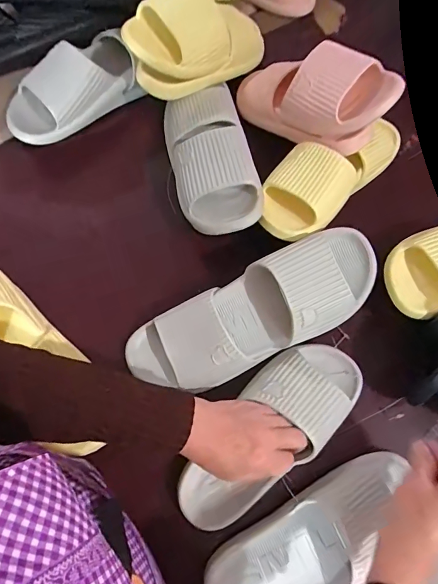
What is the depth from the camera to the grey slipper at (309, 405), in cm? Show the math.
Edges: (338, 349), (200, 529)
True size across the line of sight ~ 25.7 cm
Size in pixels = sqrt((338 - 200)**2 + (529 - 349)**2) = 227 px
Focal length ~ 400 px
Depth = focal length * true size / size in pixels = 400 * 25.7 / 227 = 45.3 cm
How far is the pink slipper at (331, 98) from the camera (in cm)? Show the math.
Edges: (242, 81), (369, 134)
True size across the line of sight ~ 18.4 cm
Size in pixels = sqrt((369 - 242)**2 + (134 - 81)**2) = 138 px
Depth = focal length * true size / size in pixels = 400 * 18.4 / 138 = 53.3 cm
